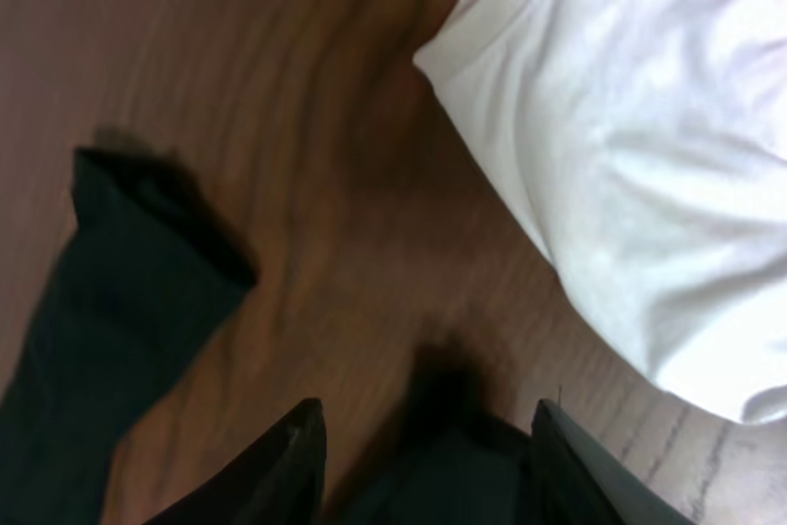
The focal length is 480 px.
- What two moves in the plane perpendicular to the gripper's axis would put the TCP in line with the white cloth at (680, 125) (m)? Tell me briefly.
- Move the gripper 0.076 m right and 0.049 m up.
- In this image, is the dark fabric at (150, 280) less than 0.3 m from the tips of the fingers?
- Yes.
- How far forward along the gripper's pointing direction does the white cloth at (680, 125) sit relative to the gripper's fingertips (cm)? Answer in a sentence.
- To be level with the white cloth at (680, 125), the gripper must still advance 7.8 cm.
